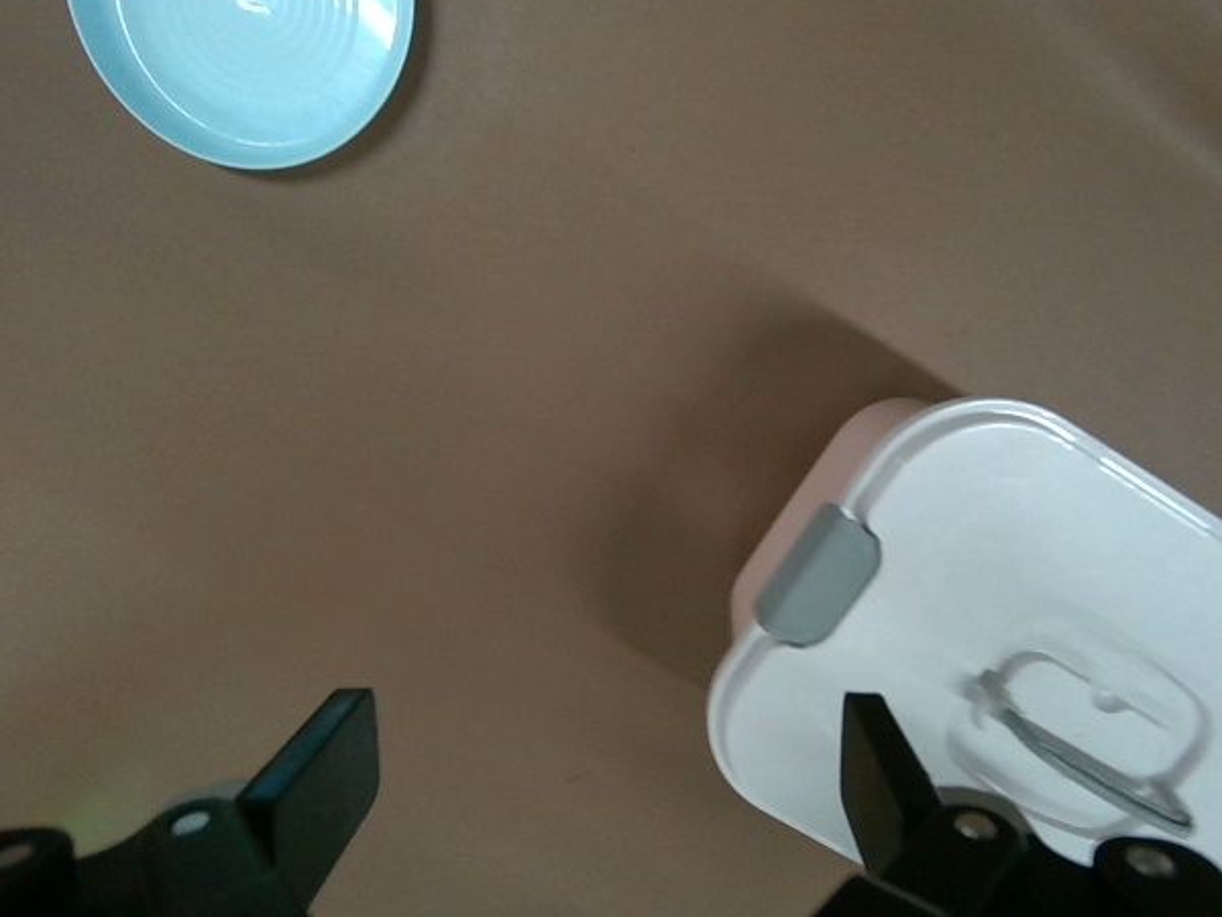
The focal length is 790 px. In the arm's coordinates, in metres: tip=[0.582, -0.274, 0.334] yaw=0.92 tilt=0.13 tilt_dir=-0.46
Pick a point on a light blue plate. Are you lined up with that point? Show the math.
Light blue plate: pixel (255, 49)
Spot straight below the gripper: (627, 420)
Gap right in the image: about -0.202 m
Gap up in the image: about 0.218 m
Image right, in the arm's axes = (cos(yaw), sin(yaw)) = (cos(0.92), sin(0.92)) = (0.606, 0.796)
Image up, in the arm's axes = (-sin(yaw), cos(yaw)) = (-0.796, 0.606)
Move = gap right * image right + gap up * image up = -0.202 * (0.606, 0.796) + 0.218 * (-0.796, 0.606) = (-0.296, -0.029) m
Target = tip + move = (0.582, -0.274) + (-0.296, -0.029) = (0.286, -0.303) m
Length of the move = sqrt((-0.296)^2 + (-0.029)^2) = 0.297 m
Lined up (within 0.02 m)? 0.297 >= 0.02, so no
